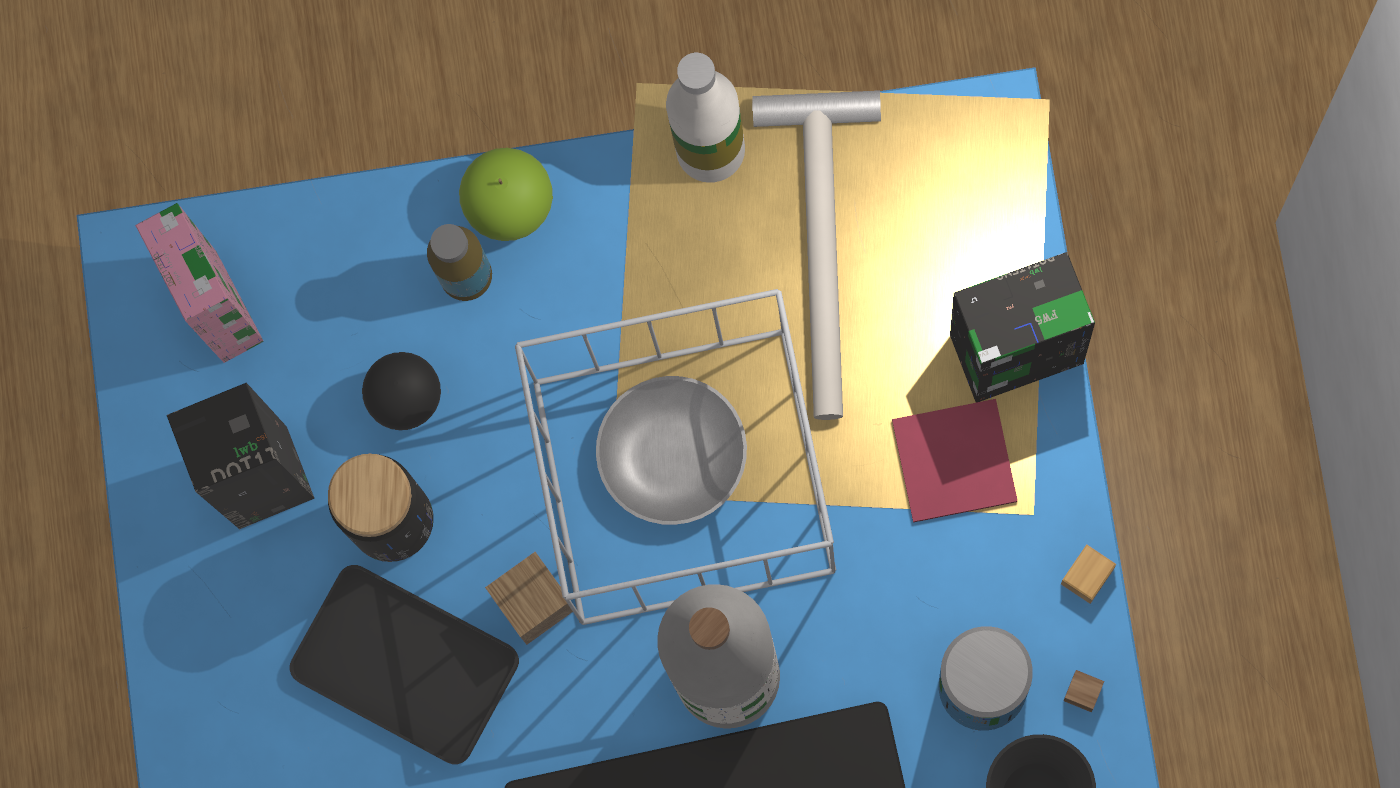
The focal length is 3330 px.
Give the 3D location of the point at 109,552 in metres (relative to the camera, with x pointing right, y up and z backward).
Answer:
(-0.643, -0.173, -3.629)

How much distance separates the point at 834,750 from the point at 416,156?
116.4cm

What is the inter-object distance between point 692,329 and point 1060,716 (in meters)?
0.454

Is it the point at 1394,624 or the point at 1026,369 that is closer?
the point at 1026,369

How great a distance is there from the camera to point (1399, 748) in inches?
131.90

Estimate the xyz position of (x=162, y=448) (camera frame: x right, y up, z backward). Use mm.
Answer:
(-462, -47, -2868)

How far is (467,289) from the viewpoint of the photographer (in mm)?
2842

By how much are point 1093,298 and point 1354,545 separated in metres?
0.406

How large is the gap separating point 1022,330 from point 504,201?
461mm

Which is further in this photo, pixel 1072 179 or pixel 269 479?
pixel 1072 179

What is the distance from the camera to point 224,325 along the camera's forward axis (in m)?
2.784

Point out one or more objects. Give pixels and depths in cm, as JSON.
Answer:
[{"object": "block", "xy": [1088, 574], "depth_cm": 277.7}]

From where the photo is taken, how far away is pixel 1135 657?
2788 mm

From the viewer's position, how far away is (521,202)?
282.5 cm

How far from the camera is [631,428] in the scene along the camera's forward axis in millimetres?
2842

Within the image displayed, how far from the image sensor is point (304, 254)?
2.896 metres

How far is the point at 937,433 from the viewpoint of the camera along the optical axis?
2.828 m

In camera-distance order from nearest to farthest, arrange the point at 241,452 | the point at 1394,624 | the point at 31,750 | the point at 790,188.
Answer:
the point at 241,452 < the point at 790,188 < the point at 1394,624 < the point at 31,750
